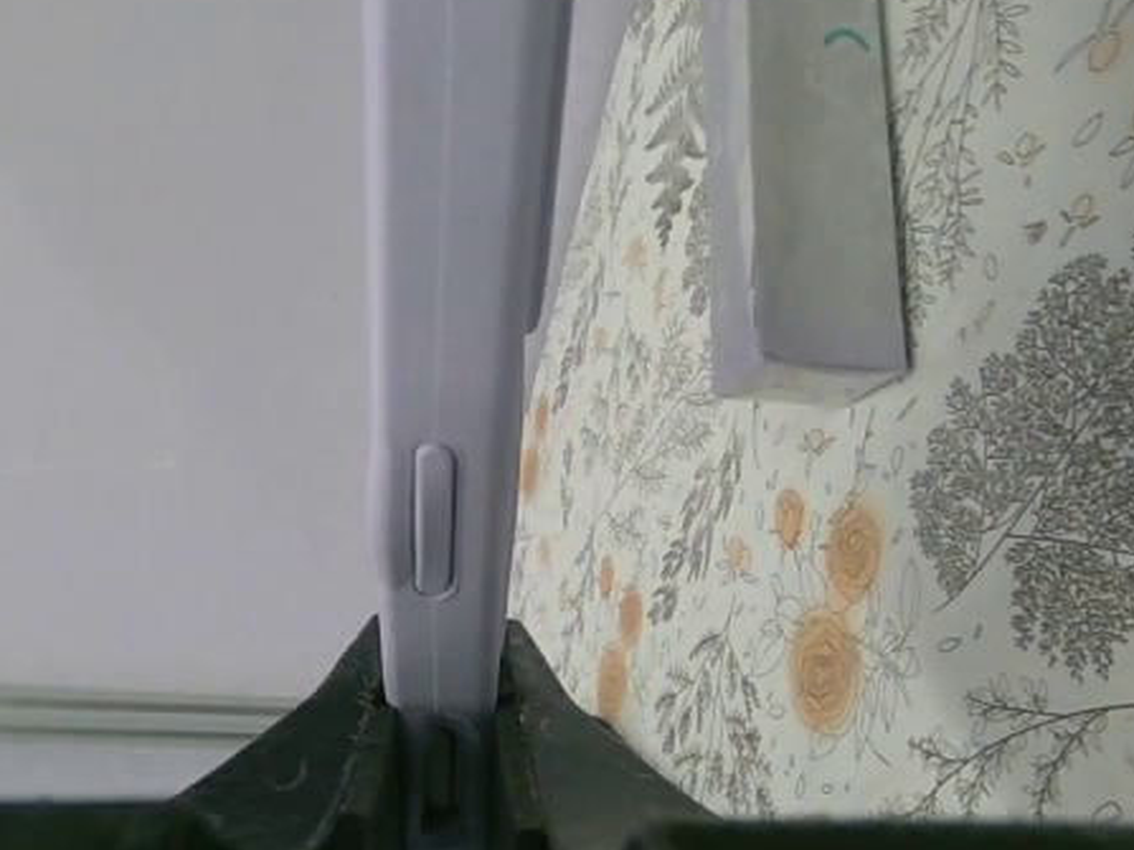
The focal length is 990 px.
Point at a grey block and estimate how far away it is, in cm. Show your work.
Position in the image: (800, 161)
Edge pixels: (709, 146), (889, 139)
Size in the image = sqrt((889 - 709)^2 + (146 - 139)^2) = 180 px
True size: about 5.4 cm
Depth = focal length * true size / size in the image = 990 * 5.4 / 180 = 29.7 cm
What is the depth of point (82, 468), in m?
0.655
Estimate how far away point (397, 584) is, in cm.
9.3
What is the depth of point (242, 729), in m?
0.782
